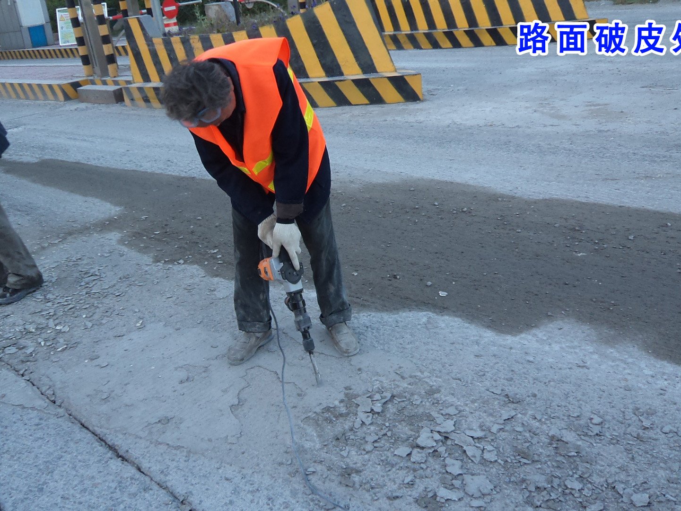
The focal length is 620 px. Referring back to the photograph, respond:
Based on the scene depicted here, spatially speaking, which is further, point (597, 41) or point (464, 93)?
point (597, 41)

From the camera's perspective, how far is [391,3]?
13386mm

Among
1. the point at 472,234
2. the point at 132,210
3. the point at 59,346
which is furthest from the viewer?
the point at 132,210

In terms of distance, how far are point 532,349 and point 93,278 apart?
112 inches

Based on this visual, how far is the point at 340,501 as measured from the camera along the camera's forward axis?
89.6 inches

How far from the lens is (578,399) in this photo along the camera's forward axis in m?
2.68

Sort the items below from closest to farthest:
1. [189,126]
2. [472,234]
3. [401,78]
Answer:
[189,126] → [472,234] → [401,78]

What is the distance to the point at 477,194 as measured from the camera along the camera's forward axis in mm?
4958

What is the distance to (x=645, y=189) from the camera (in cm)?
477

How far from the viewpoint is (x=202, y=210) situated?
5163mm

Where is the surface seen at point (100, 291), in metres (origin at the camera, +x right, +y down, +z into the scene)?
(-1.56, 0.23, 3.98)

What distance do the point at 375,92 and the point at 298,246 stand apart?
19.9 feet

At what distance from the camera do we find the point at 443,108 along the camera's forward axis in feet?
25.5

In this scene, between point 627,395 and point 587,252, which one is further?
point 587,252

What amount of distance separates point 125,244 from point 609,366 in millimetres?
3431

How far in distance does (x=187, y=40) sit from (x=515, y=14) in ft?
20.4

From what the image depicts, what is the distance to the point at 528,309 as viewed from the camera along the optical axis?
338cm

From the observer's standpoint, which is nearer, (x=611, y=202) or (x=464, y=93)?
(x=611, y=202)

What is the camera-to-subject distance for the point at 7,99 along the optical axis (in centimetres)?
1260

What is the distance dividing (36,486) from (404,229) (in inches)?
113

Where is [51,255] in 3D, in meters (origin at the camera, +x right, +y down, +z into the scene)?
(-2.18, 0.00, 4.60)

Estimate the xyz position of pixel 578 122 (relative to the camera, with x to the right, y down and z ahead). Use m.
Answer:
(2.45, -1.37, 6.50)

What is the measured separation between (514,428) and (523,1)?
435 inches
